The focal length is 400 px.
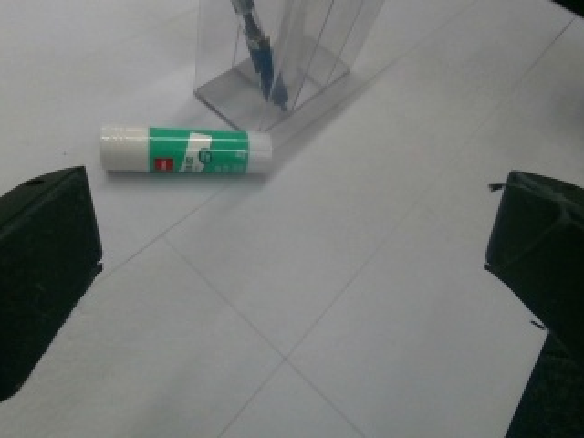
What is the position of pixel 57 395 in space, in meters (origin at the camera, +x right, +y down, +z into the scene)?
(-0.100, 0.076, 0.162)

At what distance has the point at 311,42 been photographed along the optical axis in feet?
0.755

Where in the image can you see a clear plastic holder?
(281,64)

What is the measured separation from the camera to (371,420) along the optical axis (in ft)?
0.633

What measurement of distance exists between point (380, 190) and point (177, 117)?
143 millimetres

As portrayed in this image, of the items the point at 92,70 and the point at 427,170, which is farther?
the point at 427,170

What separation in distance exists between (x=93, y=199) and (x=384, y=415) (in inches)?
7.40

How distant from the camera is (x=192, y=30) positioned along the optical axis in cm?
30.6

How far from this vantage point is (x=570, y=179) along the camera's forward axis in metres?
0.332

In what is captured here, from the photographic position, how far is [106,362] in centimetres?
17.4

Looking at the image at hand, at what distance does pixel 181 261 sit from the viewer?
0.208 metres

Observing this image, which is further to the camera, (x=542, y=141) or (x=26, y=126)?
(x=542, y=141)

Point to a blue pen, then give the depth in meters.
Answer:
(256,50), 0.222 meters

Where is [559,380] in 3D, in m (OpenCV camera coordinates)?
(0.151, 0.092, 0.233)

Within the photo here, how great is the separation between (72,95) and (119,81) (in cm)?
3.2

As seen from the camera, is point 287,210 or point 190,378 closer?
point 190,378

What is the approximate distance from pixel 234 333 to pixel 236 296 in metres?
0.019

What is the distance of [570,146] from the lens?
356 mm

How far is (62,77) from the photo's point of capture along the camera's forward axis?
0.249 meters
